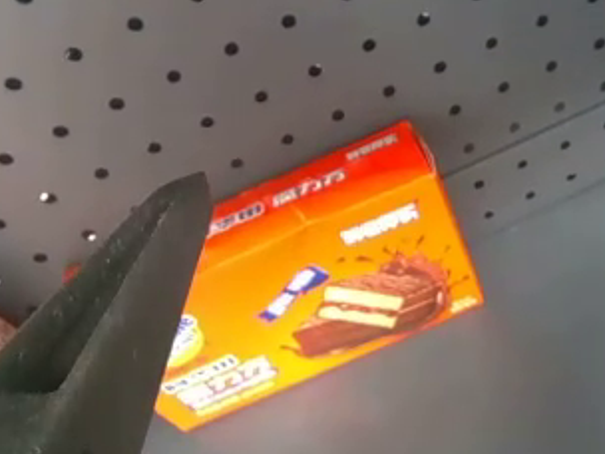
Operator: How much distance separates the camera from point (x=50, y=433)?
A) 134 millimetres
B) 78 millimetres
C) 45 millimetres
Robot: B
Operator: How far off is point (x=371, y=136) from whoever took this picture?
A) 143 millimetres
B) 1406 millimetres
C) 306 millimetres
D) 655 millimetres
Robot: C
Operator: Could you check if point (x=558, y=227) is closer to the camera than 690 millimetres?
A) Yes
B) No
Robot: A
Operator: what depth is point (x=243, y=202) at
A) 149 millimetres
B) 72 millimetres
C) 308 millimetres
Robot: C
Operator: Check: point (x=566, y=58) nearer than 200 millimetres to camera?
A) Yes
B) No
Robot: B
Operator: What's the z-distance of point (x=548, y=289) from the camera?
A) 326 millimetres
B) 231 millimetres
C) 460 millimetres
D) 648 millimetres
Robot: A
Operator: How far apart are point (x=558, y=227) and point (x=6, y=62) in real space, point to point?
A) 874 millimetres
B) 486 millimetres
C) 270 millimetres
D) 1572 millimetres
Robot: C
